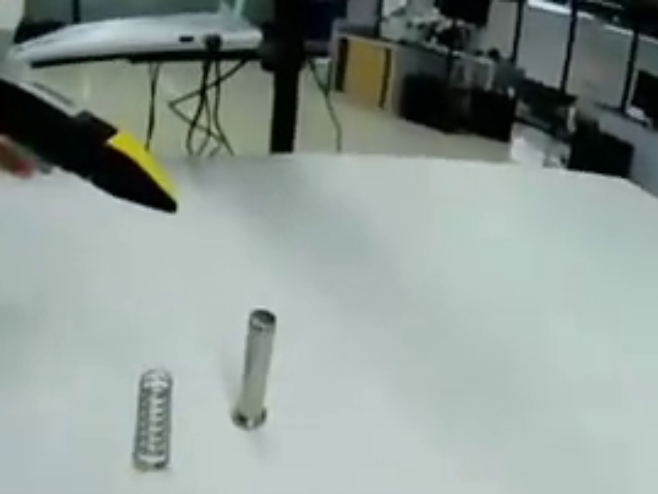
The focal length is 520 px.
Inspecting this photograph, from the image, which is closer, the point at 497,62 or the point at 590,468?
the point at 590,468

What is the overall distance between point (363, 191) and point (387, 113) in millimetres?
4923

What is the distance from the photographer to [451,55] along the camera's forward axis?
16.949ft

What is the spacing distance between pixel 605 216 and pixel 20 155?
74.1 centimetres

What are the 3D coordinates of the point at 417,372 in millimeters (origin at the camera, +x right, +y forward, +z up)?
(52, 287, -69)

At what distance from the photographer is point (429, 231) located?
0.48 metres

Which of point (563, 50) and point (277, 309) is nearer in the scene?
point (277, 309)

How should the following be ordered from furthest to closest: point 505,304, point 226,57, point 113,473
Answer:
point 226,57
point 505,304
point 113,473

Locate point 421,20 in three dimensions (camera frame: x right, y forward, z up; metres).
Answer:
(1.164, 5.347, 2.490)

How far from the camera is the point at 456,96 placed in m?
5.18

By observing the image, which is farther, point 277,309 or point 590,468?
point 277,309

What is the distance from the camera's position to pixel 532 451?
24.4 cm

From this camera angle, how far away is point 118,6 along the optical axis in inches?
190.87

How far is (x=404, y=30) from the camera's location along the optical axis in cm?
550.1

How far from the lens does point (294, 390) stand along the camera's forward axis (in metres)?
0.25

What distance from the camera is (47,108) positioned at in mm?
216

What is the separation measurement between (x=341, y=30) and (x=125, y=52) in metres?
5.89

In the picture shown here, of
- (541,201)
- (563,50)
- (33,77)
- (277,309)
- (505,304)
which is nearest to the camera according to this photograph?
(33,77)

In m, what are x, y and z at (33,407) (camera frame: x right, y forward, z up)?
(-0.136, 0.204, -0.074)

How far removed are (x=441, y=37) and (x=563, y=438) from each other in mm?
5730

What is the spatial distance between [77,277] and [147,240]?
0.242 feet

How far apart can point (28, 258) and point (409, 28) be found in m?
5.82

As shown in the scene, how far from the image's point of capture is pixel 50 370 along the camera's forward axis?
0.23m
